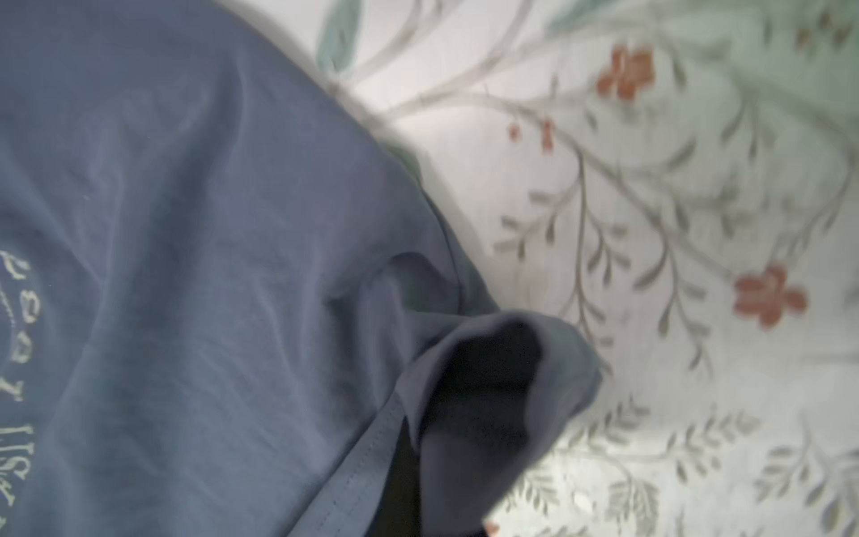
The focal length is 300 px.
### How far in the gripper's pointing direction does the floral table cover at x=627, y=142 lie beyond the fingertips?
3.4 centimeters

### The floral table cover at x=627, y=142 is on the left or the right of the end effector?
right

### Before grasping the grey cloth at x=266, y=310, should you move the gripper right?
no

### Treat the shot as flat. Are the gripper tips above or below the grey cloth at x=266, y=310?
below

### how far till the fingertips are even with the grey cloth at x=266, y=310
3.0 centimeters

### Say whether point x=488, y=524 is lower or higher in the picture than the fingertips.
lower

